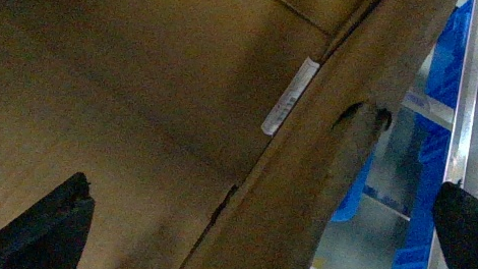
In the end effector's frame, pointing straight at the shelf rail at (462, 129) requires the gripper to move down.
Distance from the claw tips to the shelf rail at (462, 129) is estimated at 37 centimetres.
